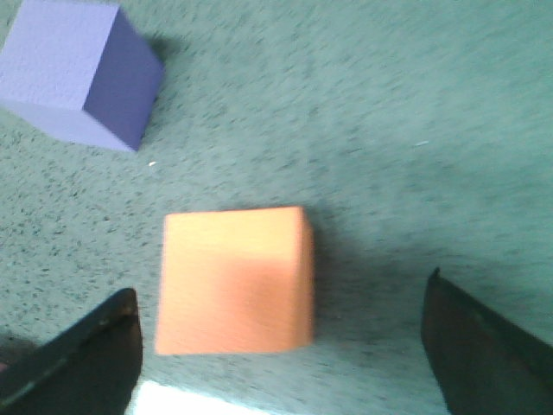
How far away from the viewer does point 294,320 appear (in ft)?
0.56

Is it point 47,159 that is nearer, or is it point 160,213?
point 160,213

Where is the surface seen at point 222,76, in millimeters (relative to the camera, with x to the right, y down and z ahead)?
(-33, -78, 277)

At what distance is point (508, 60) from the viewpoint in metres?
0.25

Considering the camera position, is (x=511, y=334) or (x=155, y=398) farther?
(x=155, y=398)

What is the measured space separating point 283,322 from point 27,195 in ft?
0.65

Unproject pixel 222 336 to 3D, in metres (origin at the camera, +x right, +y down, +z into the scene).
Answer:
(-0.021, 0.057, 0.174)

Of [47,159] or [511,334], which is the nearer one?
[511,334]

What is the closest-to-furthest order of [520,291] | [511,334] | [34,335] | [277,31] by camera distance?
[511,334] < [520,291] < [34,335] < [277,31]

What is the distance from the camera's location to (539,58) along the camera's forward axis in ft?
0.81

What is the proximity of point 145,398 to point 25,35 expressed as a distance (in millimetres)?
206

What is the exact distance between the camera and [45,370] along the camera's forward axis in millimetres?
76

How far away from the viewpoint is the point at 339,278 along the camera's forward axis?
0.762 feet

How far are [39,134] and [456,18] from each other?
277 millimetres

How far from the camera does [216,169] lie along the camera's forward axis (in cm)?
26.1

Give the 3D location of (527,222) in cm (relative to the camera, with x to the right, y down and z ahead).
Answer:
(13.3, 1.3, 22.5)

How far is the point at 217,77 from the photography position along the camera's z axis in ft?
0.91

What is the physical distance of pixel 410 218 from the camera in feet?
0.77

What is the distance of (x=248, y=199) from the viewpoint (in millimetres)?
253

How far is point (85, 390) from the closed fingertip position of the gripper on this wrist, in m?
0.05

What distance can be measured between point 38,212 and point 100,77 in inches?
4.18

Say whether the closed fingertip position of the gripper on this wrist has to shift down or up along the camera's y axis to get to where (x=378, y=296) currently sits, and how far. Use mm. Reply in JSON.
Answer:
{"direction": "down", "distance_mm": 21}

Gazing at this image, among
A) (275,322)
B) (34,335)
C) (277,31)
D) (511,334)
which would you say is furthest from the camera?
(277,31)

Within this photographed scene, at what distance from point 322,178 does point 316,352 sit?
0.10 metres

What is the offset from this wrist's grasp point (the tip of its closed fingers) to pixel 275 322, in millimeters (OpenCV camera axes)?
(-2, 19, 56)

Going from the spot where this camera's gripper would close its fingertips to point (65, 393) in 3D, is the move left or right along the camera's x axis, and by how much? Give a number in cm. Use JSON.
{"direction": "left", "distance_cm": 4.1}

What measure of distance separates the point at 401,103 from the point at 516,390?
0.665 feet
